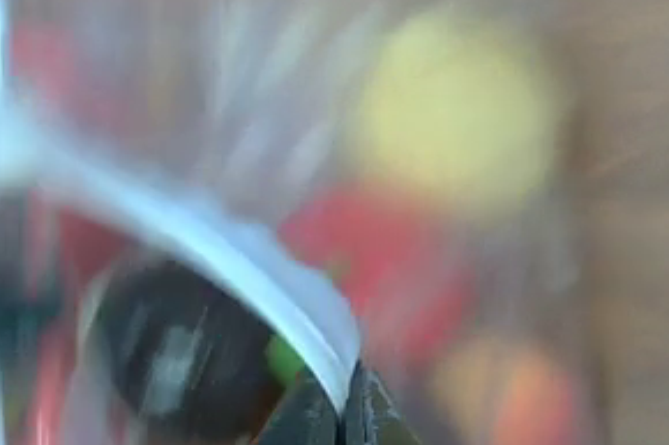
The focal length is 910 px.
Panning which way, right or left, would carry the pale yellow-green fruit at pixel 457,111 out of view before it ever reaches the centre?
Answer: left
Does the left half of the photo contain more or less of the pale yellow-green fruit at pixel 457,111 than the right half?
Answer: less
